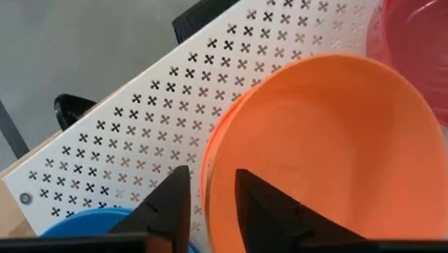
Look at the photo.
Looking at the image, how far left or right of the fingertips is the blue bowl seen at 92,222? Left by 6.2 cm
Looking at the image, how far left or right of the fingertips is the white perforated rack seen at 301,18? Right by 6.3 cm
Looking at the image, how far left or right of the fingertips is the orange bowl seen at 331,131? Right by 6.9 cm
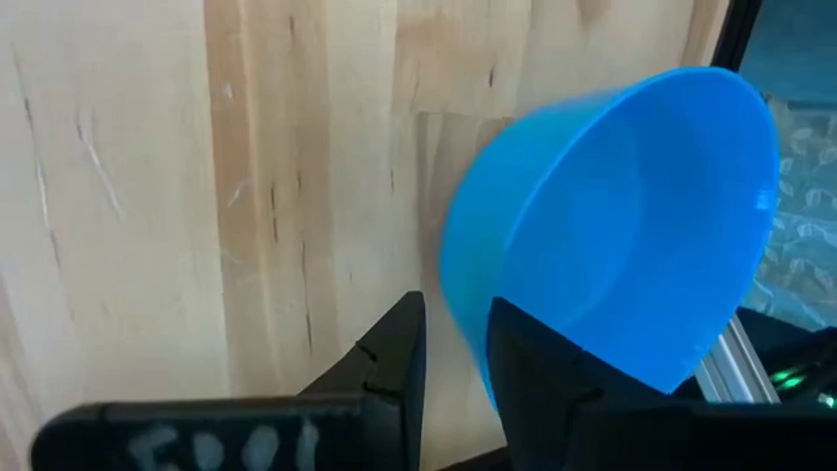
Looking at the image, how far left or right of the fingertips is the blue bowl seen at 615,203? Right by 6.5 cm
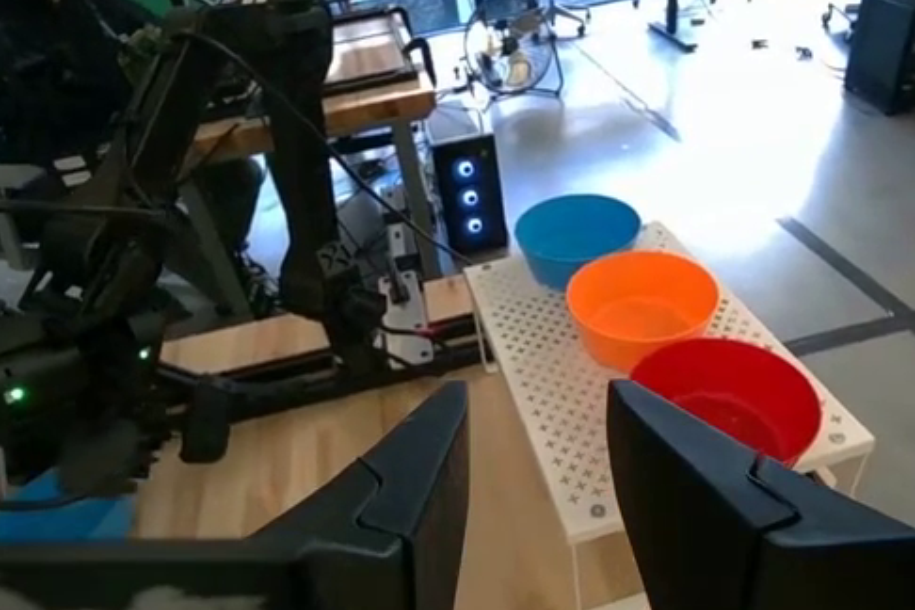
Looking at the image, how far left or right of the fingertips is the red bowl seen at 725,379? Right by 15.4 cm
